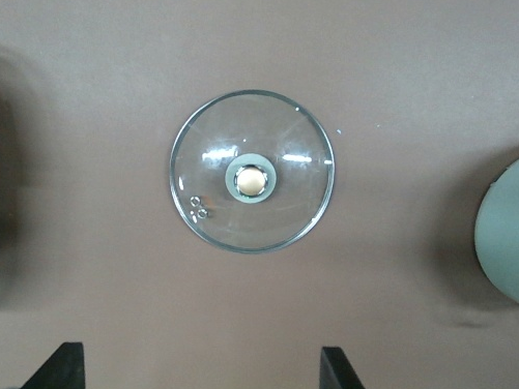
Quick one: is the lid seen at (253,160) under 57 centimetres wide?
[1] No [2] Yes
2
